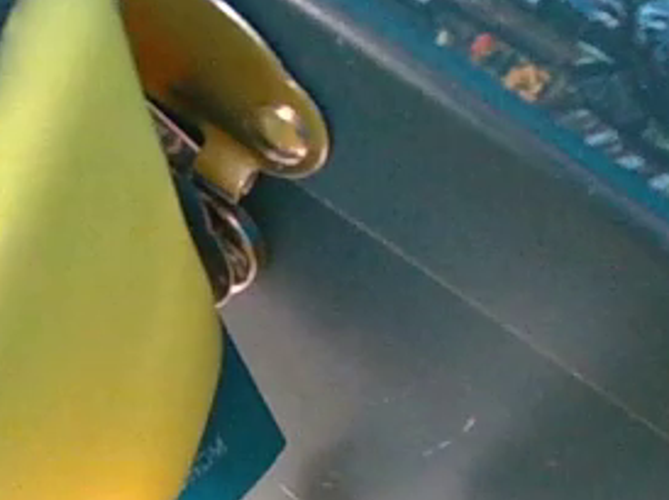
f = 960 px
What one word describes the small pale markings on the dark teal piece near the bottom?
Lettering
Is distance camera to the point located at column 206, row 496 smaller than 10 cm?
yes
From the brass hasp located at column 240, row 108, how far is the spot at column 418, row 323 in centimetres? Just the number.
2.2
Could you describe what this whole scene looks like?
A smooth yellow-green finger-like shape fills the left side, next to shiny gold-toned metal hardware. Behind it is a dark grey surface crossed by a thin seam, with a colourful, mostly blue pattern in the upper right corner. A dark teal piece with faint lettering pokes out at the bottom left.
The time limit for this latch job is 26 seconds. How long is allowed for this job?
26 seconds
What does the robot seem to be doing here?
Working at a box's metal latch
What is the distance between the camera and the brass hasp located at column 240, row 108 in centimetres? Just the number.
6.6
